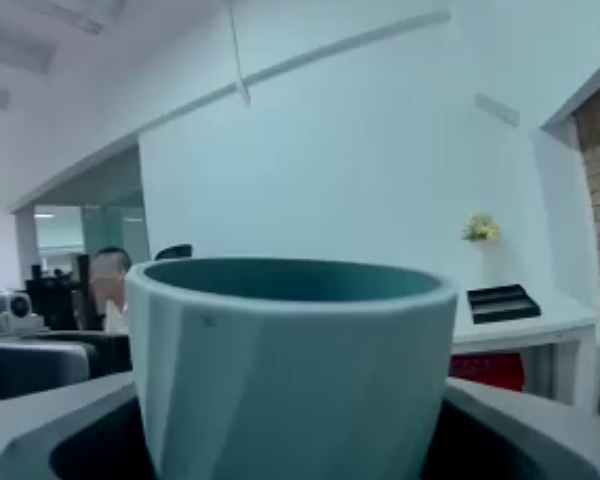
Locate the cup with one point.
=> (x=289, y=407)
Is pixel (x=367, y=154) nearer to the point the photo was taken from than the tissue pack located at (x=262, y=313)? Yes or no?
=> I can't see the tissue pack here.
Distance of pixel (x=81, y=7) relative to pixel (x=34, y=257)?
=> approx. 4.12 metres
